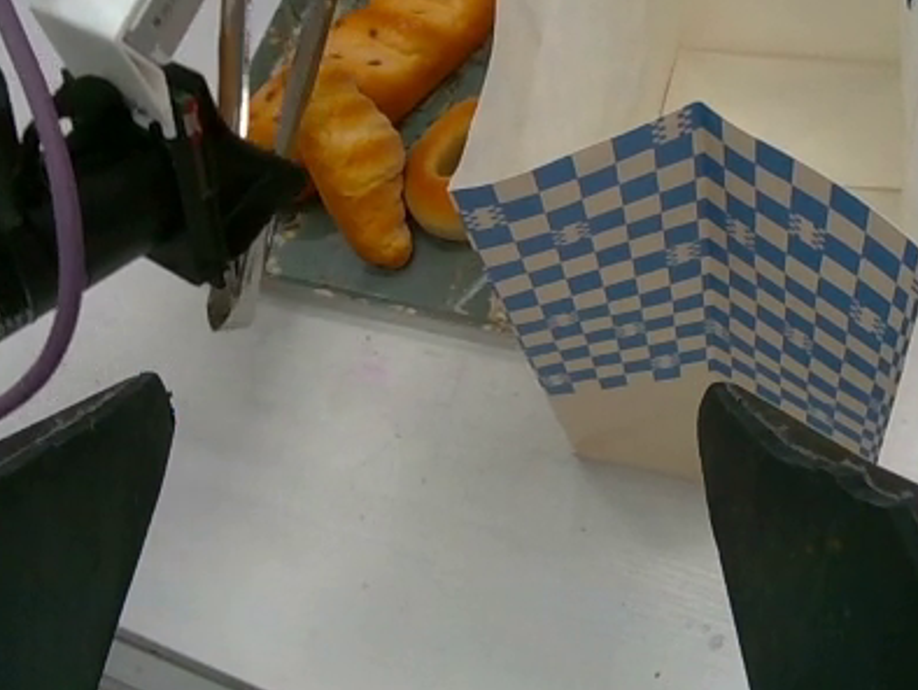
1. whats the distance to the tray located at (x=446, y=283) from the gripper fingers
Measure in cm.
42.1
2. Tell the distance of the fingers tips to the donut located at (x=434, y=159). Measure in cm.
42.8
3. How far ahead along the tool axis is the bag located at (x=697, y=178) from the TCP? Measure in cm.
12.5
4. How far do I need to slide sideways to line up with the bag located at (x=697, y=178)? Measure in cm. Positive means right.
7.5
